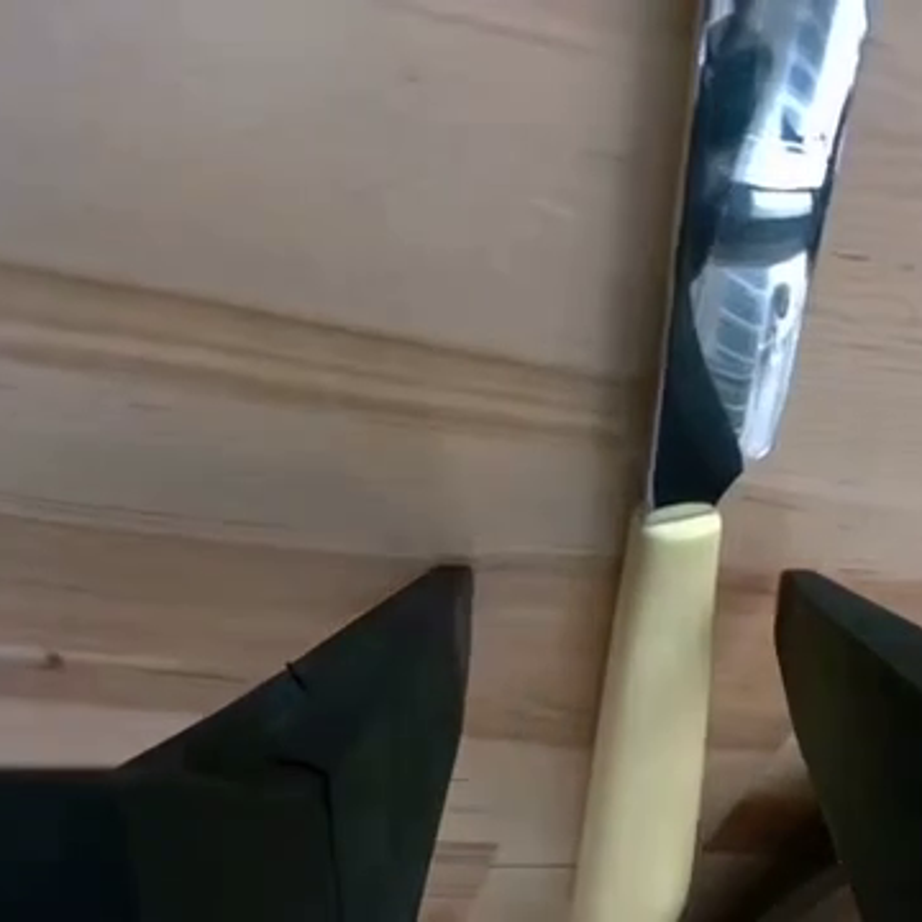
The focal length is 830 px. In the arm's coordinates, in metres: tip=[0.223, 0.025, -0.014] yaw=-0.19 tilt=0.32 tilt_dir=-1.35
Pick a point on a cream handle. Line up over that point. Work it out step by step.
Cream handle: at (638, 843)
Where the gripper would land: (632, 613)
Gap right in the picture ~ -0.001 m
Gap up in the picture ~ -0.031 m
Picture right, in the arm's axes = (cos(yaw), sin(yaw)) = (cos(-0.19), sin(-0.19)) = (0.982, -0.189)
Picture up, in the arm's axes = (-sin(yaw), cos(yaw)) = (0.189, 0.982)
Move = gap right * picture right + gap up * picture up = -0.001 * (0.982, -0.189) + (-0.031) * (0.189, 0.982) = (-0.007, -0.030) m
Goal = tip + move = (0.223, 0.025) + (-0.007, -0.030) = (0.216, -0.005) m
Length of the move = sqrt((-0.007)**2 + (-0.030)**2) = 0.031 m
Lined up before the move (within 0.02 m)? 0.031 >= 0.02, so no
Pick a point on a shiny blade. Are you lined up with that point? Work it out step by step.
Shiny blade: at (782, 47)
Where the gripper would land: (632, 613)
Gap right in the picture ~ 0.006 m
Gap up in the picture ~ 0.069 m
Picture right, in the arm's axes = (cos(yaw), sin(yaw)) = (cos(-0.19), sin(-0.19)) = (0.982, -0.189)
Picture up, in the arm's axes = (-sin(yaw), cos(yaw)) = (0.189, 0.982)
Move = gap right * picture right + gap up * picture up = 0.006 * (0.982, -0.189) + 0.069 * (0.189, 0.982) = (0.019, 0.067) m
Goal = tip + move = (0.223, 0.025) + (0.019, 0.067) = (0.242, 0.092) m
Length of the move = sqrt(0.019**2 + 0.067**2) = 0.070 m
Lined up (within 0.02 m)? 0.070 >= 0.02, so no
